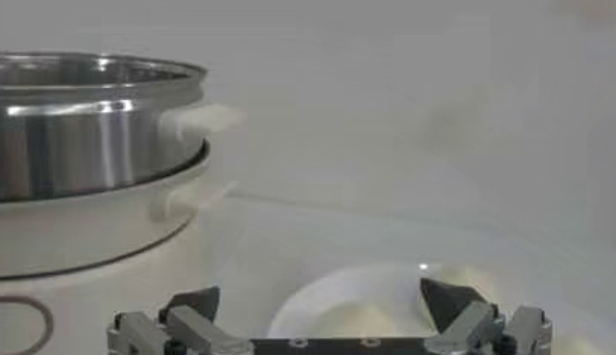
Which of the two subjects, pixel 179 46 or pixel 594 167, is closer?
pixel 594 167

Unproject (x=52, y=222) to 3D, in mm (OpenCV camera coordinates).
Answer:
(-172, 30, 332)

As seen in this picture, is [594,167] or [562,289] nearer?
[562,289]

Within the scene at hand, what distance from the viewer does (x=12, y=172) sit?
31.5 cm

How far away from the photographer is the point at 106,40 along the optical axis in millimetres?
757

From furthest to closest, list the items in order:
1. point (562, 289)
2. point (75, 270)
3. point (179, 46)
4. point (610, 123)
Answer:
point (179, 46) > point (610, 123) > point (562, 289) > point (75, 270)

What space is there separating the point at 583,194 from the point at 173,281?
1.817ft

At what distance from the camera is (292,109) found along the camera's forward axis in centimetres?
72.2

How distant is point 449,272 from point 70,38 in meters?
0.652

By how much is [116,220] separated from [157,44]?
0.459m

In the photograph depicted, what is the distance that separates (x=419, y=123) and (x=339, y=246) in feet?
0.676

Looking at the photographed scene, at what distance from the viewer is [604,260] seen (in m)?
0.664

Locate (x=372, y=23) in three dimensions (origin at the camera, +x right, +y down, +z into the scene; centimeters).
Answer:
(8.6, -20.6, 66.9)

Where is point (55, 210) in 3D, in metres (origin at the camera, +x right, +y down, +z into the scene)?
(-0.168, 0.022, 0.329)

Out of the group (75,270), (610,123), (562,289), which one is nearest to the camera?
(75,270)

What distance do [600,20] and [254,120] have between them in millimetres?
469

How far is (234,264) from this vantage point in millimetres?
575

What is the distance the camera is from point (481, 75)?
66.1 cm

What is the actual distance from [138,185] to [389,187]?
0.436 meters

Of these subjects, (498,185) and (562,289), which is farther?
(498,185)

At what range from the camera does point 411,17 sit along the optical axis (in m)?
0.658

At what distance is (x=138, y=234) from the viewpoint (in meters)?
0.382

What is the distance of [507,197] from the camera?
2.300 feet
